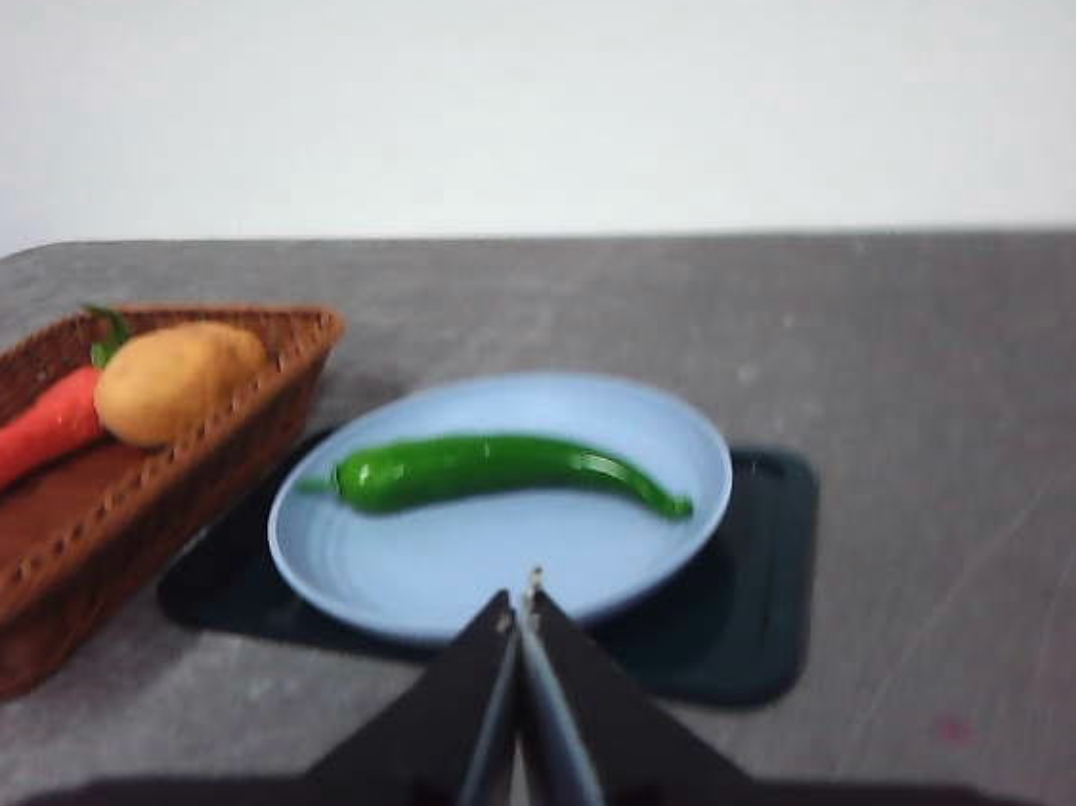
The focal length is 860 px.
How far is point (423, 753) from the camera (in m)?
0.083
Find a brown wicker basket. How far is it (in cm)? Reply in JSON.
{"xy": [0, 587], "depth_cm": 28.8}
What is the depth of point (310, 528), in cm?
38.4
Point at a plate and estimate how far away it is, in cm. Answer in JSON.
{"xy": [409, 573], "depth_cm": 36.4}
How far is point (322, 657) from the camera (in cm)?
33.5
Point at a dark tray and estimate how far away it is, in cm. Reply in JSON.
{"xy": [719, 635], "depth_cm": 31.7}
